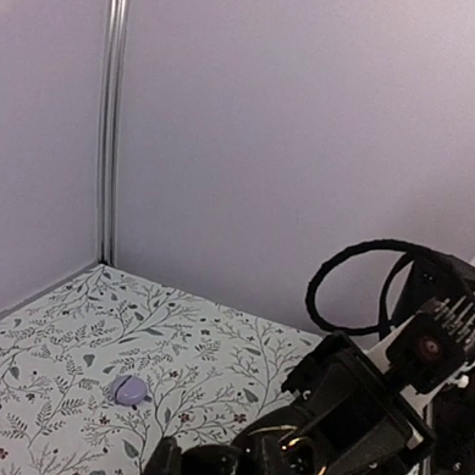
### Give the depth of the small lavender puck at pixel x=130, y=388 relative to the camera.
Roughly 53.5cm.

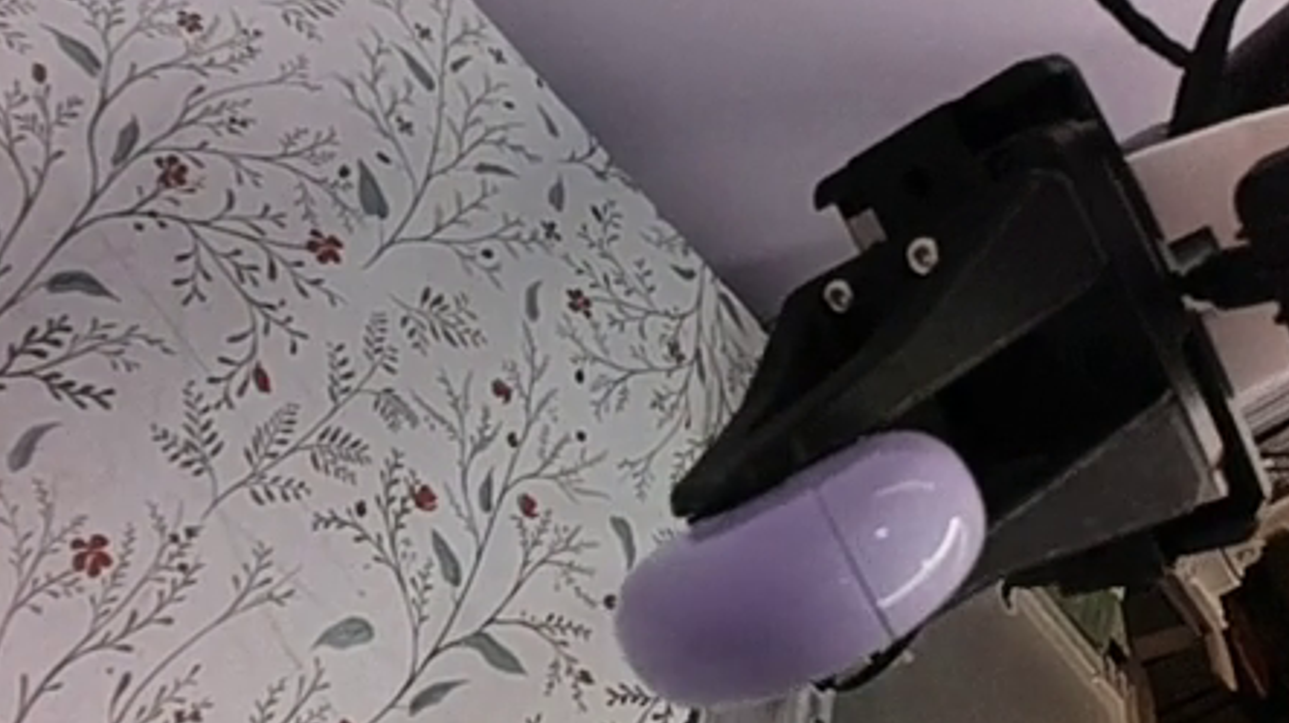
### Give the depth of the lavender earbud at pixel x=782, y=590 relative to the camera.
Roughly 10.1cm.

